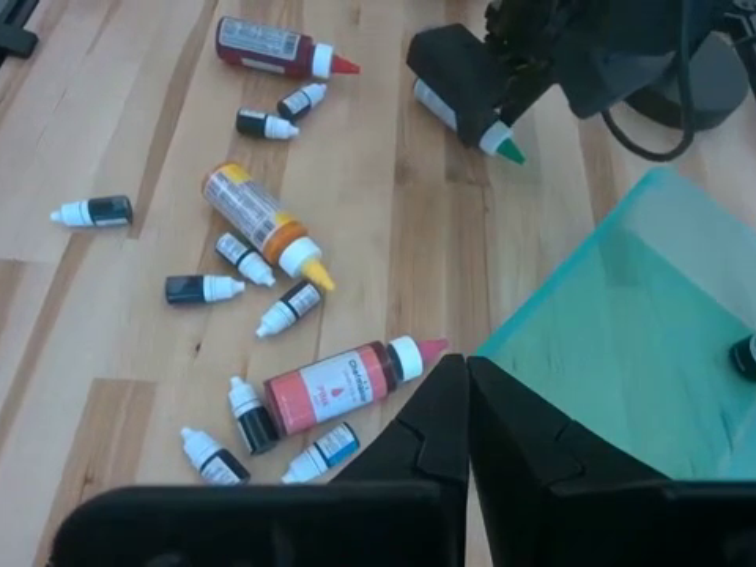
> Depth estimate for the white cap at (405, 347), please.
32.7 cm.
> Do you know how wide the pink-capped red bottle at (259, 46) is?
3.5 cm.
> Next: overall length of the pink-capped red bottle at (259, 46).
12.1 cm.
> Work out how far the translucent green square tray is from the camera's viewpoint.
42.8 cm.
